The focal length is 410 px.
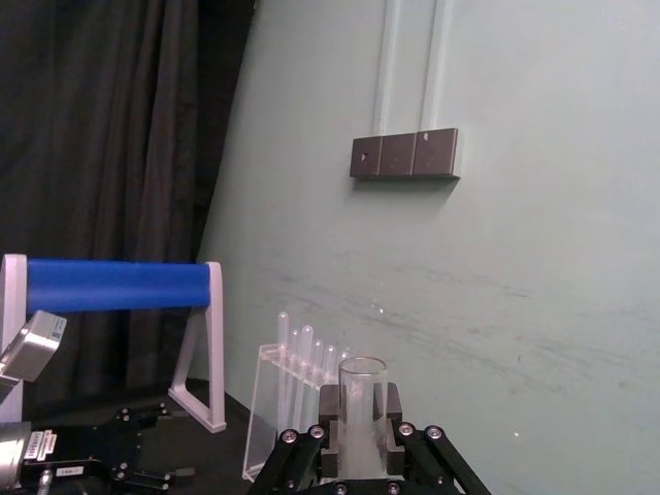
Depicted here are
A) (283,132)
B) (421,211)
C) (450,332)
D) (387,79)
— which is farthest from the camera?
(283,132)

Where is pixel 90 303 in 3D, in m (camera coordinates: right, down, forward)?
(-0.333, 0.068, 0.551)

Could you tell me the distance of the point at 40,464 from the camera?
1.184 feet

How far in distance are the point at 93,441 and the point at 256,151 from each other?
3.332ft

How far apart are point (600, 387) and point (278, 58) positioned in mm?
1146

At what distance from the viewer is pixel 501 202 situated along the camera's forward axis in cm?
70.9

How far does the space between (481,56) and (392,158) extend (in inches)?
9.66

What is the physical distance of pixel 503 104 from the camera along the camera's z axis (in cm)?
71.3

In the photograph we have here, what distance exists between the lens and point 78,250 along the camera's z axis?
1045mm

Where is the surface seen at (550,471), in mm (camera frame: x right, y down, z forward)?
(339, 342, 631)

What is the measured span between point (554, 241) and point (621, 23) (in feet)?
1.094

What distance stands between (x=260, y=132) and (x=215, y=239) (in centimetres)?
42.5

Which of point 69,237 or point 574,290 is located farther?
point 69,237

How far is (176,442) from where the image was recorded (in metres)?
0.624

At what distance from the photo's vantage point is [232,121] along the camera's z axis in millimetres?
1389

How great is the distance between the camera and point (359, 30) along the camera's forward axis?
97.8cm

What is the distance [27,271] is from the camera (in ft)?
1.654

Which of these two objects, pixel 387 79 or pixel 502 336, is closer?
pixel 502 336

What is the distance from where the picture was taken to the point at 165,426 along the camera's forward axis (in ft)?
2.189

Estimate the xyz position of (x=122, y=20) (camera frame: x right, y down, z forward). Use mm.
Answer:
(-549, -607, 1042)

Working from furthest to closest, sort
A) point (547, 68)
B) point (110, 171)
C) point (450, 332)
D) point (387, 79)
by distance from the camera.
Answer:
point (110, 171)
point (387, 79)
point (450, 332)
point (547, 68)

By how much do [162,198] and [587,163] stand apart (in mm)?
834

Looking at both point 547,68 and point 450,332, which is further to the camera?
point 450,332
